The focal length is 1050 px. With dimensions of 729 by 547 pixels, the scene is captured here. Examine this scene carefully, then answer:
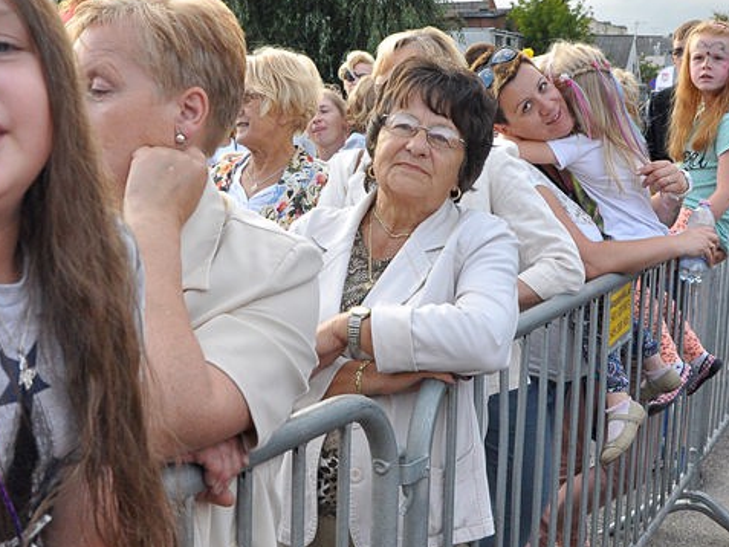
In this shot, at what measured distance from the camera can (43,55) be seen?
1.17 meters

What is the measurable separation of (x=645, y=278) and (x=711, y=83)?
166cm

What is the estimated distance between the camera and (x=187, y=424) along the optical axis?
1.47 metres

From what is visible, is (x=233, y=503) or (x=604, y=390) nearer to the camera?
(x=233, y=503)

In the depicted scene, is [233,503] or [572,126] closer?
[233,503]

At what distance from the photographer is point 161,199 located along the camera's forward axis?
1.60 meters

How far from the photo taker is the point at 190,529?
1.53 m

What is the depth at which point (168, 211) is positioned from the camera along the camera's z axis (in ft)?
5.24

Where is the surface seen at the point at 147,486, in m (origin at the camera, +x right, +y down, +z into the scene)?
(-0.27, 0.26, 1.30)

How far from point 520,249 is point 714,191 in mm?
2275

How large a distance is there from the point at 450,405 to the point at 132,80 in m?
1.15

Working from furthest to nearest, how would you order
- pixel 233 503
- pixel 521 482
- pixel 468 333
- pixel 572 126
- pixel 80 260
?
pixel 572 126 → pixel 521 482 → pixel 468 333 → pixel 233 503 → pixel 80 260

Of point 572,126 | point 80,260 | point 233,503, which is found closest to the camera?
point 80,260

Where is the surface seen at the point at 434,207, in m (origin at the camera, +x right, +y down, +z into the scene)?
(0.18, -0.17, 2.73)

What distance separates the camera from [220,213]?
170 cm

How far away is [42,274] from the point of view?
1.20 m

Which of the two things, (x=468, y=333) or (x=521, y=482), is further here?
(x=521, y=482)

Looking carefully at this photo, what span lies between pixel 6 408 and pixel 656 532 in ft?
13.3

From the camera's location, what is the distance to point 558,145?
3.78 meters

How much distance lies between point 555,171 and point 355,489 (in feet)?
5.74

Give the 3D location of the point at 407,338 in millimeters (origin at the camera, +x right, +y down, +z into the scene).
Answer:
(95, 144, 2331)

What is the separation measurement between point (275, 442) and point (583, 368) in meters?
1.86

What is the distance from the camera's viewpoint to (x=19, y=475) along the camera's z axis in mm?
1162
